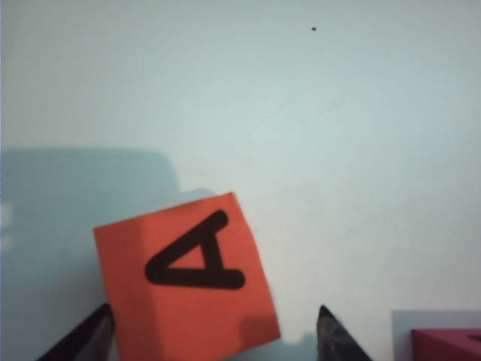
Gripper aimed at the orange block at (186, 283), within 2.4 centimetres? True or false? true
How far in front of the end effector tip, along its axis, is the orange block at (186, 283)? 1.2 centimetres
